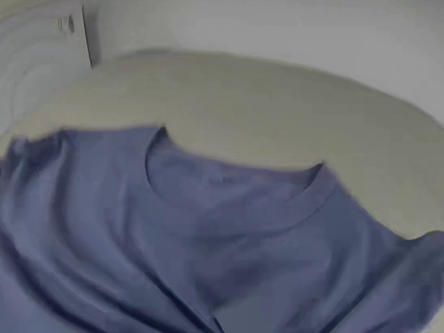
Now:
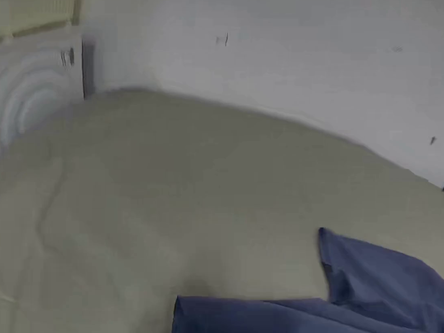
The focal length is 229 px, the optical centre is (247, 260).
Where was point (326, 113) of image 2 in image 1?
[383, 73]
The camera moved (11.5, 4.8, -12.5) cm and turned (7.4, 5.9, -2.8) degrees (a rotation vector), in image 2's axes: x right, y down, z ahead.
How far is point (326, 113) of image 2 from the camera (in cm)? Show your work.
In image 1: (383, 73)
Lens distortion: too large to triangulate
Depth ≈ 76.3 cm
